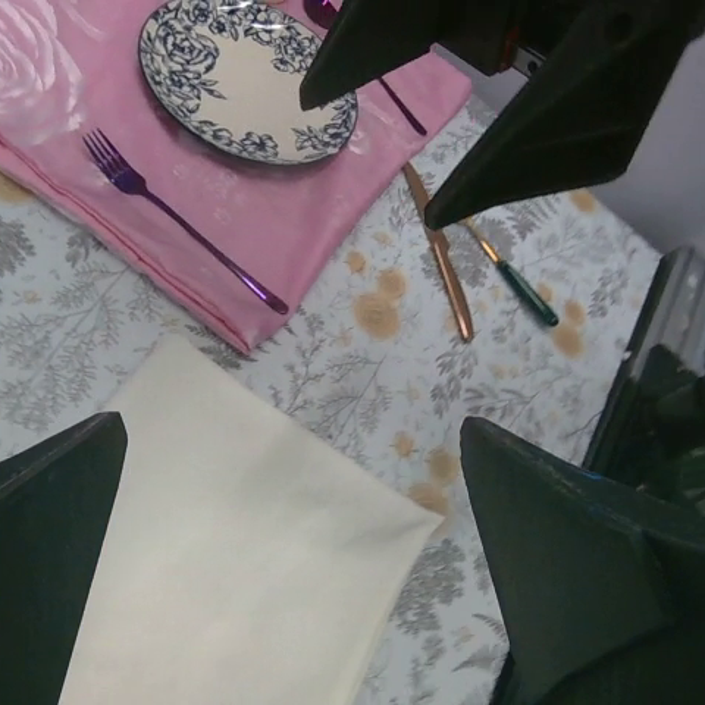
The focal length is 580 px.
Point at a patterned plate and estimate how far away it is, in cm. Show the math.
Pixel: (223, 62)
Opposite edges: (144, 26), (351, 130)
Apparent size = √((351 − 144)² + (130 − 26)²) = 232 px
True size ≈ 21.5 cm
Depth = focal length × true size / apparent size = 580 × 21.5 / 232 = 53.8 cm
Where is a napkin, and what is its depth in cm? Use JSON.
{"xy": [256, 561], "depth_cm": 39.3}
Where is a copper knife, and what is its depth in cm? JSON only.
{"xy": [464, 326], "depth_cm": 54.2}
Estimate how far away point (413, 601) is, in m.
0.42
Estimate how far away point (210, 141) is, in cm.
50.1
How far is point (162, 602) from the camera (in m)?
0.36
